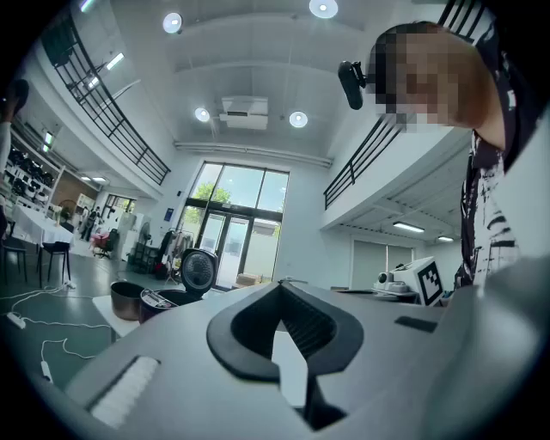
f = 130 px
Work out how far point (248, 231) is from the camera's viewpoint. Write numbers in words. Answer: three hundred ninety-three centimetres
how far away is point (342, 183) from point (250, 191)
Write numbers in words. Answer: two hundred eighty-nine centimetres
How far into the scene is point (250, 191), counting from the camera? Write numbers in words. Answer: four hundred thirty-eight centimetres
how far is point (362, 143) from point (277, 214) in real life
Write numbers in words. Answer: two hundred ninety-five centimetres
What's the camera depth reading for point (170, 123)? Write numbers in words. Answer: three hundred thirty-four centimetres
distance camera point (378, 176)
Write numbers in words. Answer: one hundred fifty-six centimetres
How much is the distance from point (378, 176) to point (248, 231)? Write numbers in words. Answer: three hundred forty-eight centimetres
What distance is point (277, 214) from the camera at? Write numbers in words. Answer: four hundred ten centimetres
